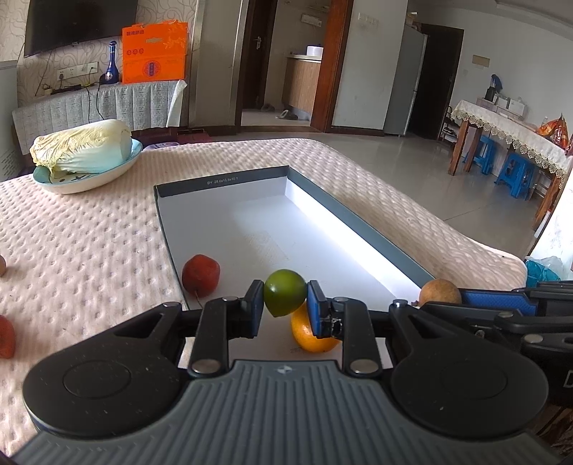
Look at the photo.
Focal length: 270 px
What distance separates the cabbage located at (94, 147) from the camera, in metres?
0.307 m.

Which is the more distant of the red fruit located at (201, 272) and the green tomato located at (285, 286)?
It would be the red fruit.

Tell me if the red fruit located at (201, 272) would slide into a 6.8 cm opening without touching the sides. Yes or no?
Yes.

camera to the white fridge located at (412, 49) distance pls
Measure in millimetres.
That's 2458 mm.

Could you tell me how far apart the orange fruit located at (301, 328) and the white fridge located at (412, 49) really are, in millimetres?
approx 3531 mm

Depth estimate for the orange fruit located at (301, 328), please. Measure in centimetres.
Around 16.2 cm.

